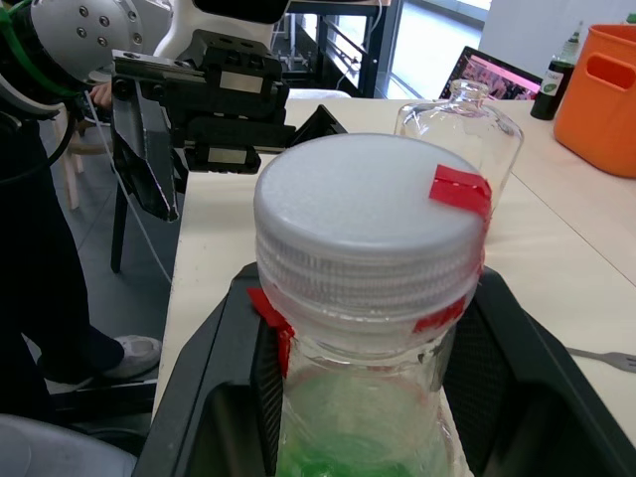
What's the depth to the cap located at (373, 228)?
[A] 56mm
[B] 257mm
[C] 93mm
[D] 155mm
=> A
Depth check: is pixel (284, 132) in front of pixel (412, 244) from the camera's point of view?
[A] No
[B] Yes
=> A
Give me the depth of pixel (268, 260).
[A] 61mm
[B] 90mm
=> A
